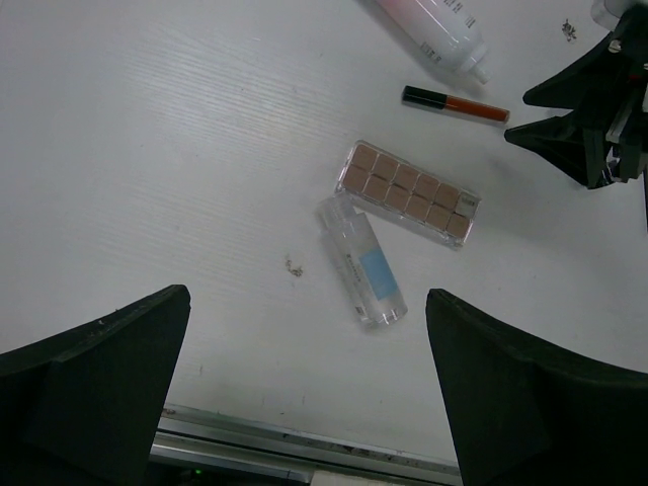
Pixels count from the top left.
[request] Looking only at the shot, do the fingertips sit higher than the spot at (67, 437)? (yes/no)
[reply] Yes.
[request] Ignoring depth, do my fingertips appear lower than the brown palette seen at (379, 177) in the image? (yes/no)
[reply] Yes.
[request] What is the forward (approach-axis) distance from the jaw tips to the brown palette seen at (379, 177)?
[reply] That'd be 18.8 centimeters.
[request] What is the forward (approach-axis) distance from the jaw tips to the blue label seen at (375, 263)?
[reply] That'd be 11.2 centimeters.
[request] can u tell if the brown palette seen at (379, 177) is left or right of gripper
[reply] I'd say right.
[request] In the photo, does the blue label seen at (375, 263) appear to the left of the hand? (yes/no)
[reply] No.
